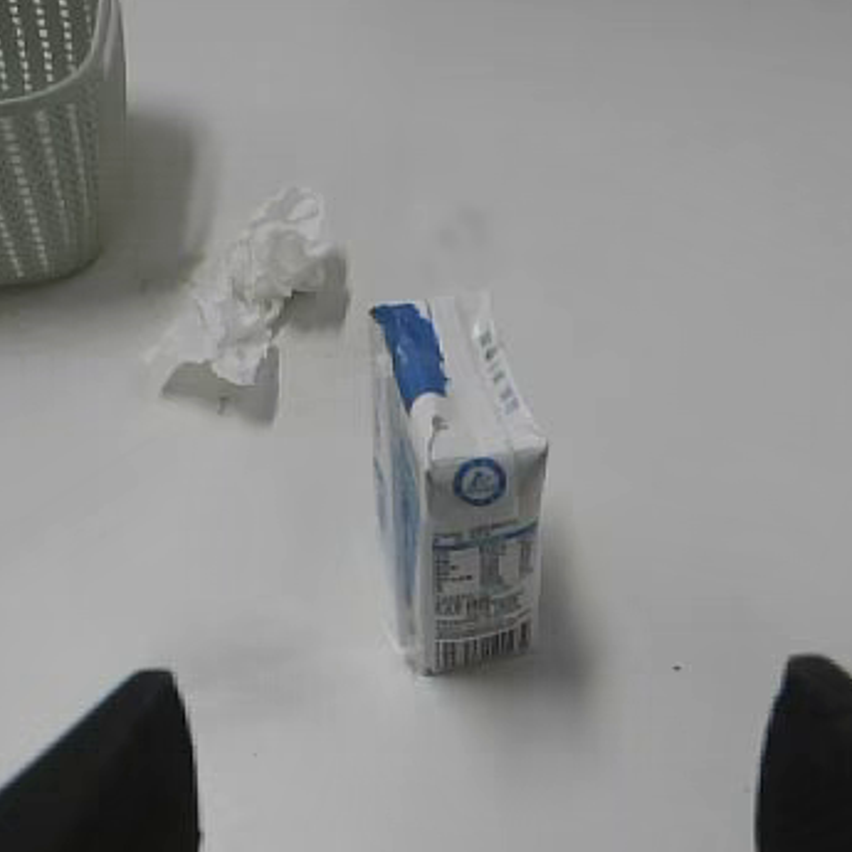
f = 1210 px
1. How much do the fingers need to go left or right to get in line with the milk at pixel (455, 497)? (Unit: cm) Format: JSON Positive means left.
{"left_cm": 0.5}
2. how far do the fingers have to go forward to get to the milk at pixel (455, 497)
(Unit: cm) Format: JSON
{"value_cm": 19.1}
